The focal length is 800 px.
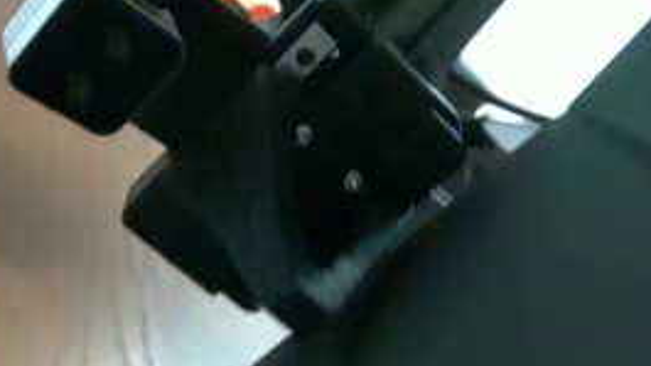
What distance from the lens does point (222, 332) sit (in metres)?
0.60

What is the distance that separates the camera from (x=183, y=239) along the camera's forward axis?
26.8cm

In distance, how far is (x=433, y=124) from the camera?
0.822ft

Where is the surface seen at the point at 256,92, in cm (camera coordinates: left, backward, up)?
(2.1, -23.7, 2.6)

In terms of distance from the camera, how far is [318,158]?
24.8 centimetres

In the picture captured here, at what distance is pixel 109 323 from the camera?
0.48m

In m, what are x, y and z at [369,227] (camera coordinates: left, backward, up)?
(-0.012, -0.243, -0.014)

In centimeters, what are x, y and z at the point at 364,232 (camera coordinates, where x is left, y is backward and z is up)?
(-1.1, -24.1, -1.5)

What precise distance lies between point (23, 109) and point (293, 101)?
1.360ft

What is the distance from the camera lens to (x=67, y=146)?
2.017 ft

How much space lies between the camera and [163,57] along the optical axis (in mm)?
237

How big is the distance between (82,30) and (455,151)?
117 mm

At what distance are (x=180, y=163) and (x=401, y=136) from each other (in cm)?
6.8

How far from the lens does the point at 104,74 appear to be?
0.23 meters

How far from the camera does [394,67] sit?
251mm
